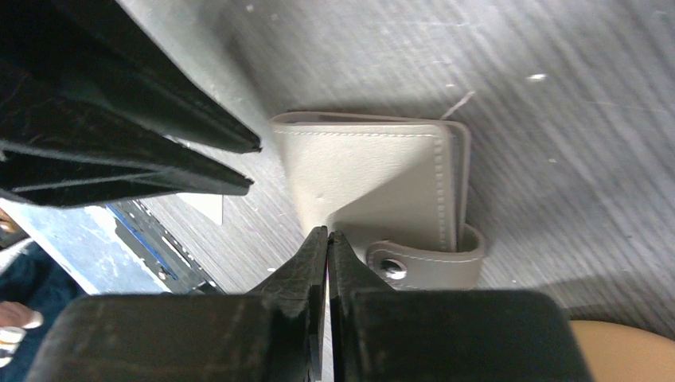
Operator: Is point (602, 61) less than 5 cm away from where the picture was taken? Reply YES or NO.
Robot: NO.
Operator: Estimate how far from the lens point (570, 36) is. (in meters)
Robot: 0.086 m.
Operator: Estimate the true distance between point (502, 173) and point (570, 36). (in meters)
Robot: Straight line: 0.044 m.
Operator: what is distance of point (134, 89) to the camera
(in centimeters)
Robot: About 11.7 cm from the camera.
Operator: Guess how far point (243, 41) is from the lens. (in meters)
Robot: Estimated at 0.141 m.
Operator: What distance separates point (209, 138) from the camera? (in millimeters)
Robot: Approximately 145 mm.
